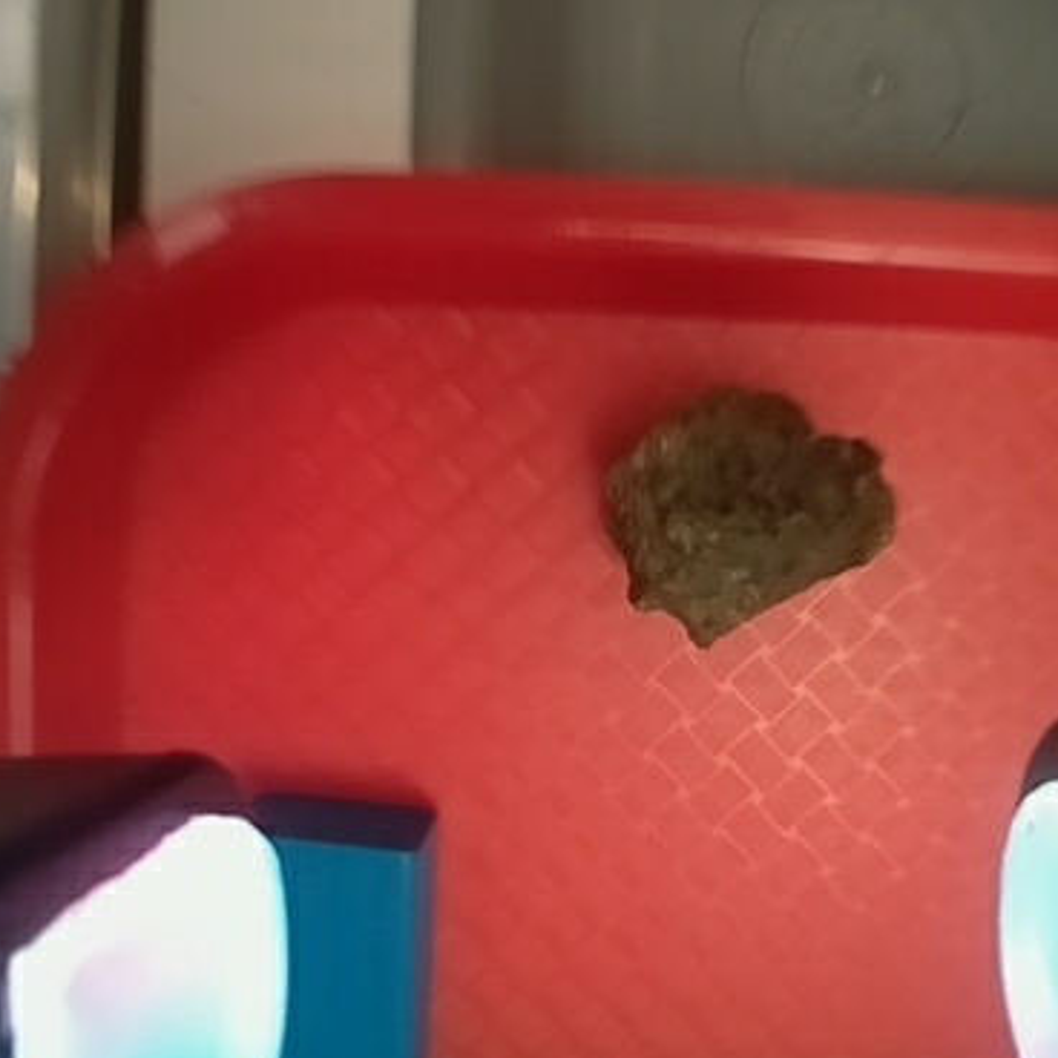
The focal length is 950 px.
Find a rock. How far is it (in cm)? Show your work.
Position in the image: (746, 513)
Edges: (690, 404), (791, 595)
Size in the image = sqrt((791 - 690)^2 + (595 - 404)^2) = 216 px
Actual size: about 3.2 cm
Depth = focal length * actual size / size in the image = 950 * 3.2 / 216 = 14.1 cm
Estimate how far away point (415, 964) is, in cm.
15.3
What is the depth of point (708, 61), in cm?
17.1
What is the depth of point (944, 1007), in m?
0.17
